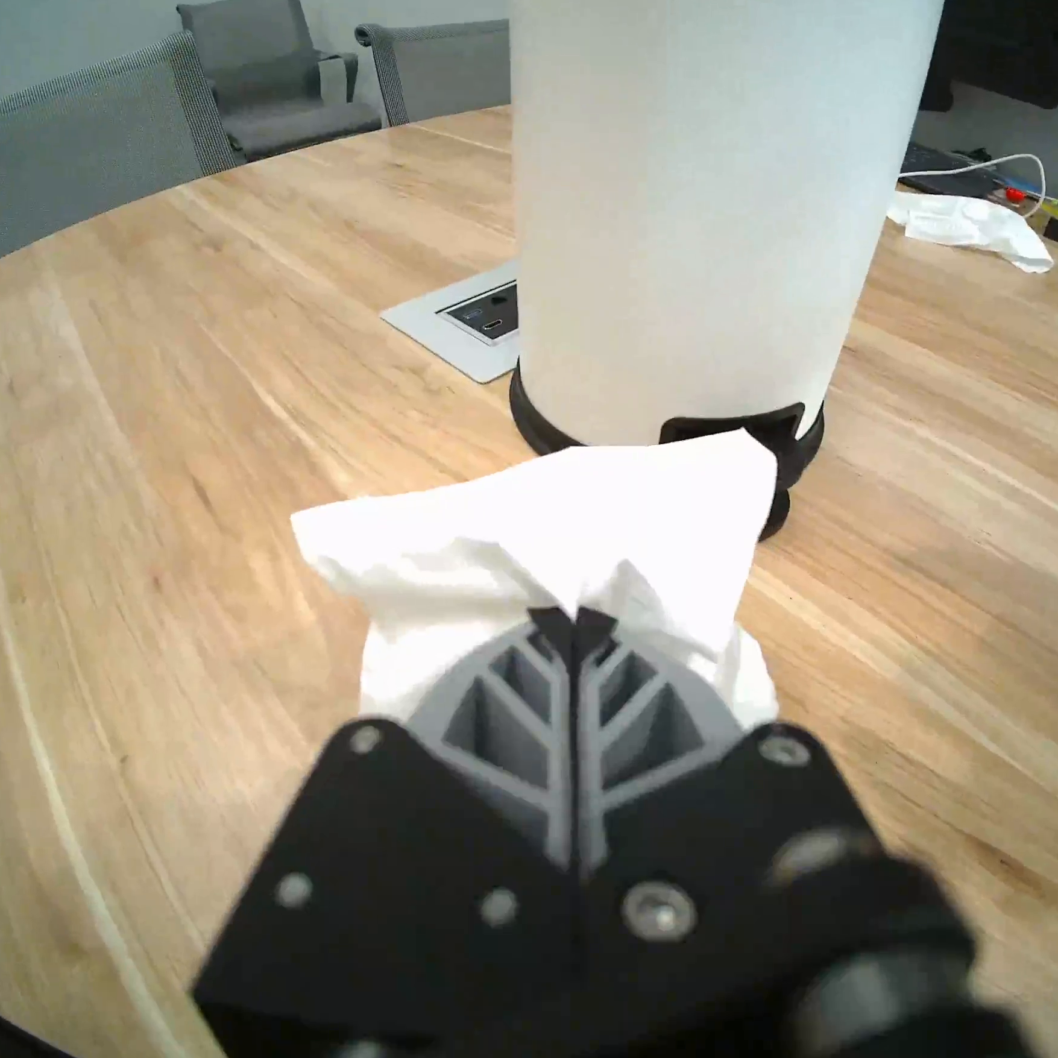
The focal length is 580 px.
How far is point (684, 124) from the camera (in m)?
0.180
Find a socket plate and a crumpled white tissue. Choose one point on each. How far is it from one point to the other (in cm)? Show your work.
Socket plate: pixel (466, 325), depth ≈ 40.3 cm
Crumpled white tissue: pixel (544, 542), depth ≈ 11.4 cm
Difference across the image ≈ 13.3 cm
Depth difference = 40.3 − 11.4 = 28.9 cm
Total distance = √(difference across the image² + depth difference²) = √(13.3² + 28.9²) = 31.8 cm
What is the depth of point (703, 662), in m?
0.120
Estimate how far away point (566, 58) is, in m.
0.186
